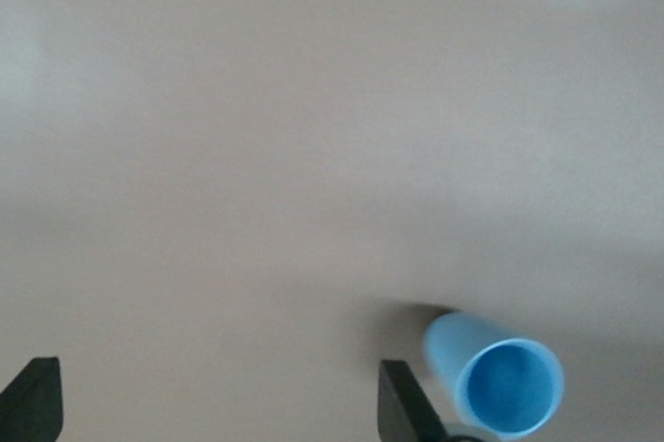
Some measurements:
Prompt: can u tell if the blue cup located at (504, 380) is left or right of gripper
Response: Looks like right.

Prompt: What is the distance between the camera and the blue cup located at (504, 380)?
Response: That's 45.3 cm.

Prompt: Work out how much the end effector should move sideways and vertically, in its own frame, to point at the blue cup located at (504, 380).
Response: It's 22.2 cm right and 12.5 cm down in the gripper's frame.

